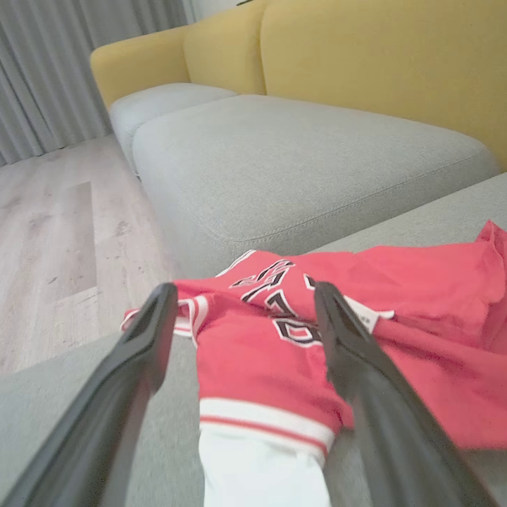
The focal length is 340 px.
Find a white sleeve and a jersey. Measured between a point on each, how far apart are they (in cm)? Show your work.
White sleeve: at (260, 471), depth ≈ 17.0 cm
Jersey: at (463, 352), depth ≈ 18.2 cm
Offset across the image ≈ 12.3 cm
Depth offset = 18.2 - 17.0 = 1.2 cm
Total distance = √(offset across the image² + depth offset²) = √(12.3² + 1.2²) = 12.4 cm
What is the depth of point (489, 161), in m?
0.59
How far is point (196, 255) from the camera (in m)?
0.57
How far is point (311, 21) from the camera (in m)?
1.00
